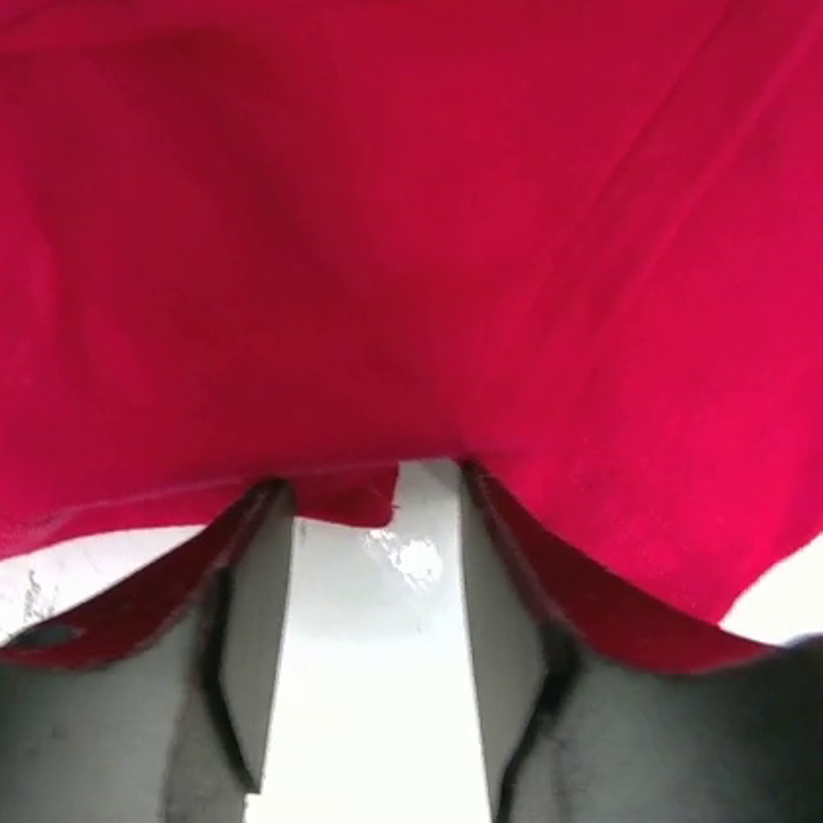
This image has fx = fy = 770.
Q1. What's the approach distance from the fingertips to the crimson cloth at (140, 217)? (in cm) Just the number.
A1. 3.0

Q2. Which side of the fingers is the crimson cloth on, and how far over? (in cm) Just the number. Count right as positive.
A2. -4.1

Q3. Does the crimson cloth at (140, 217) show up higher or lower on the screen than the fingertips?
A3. higher

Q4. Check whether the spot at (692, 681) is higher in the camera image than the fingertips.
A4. no

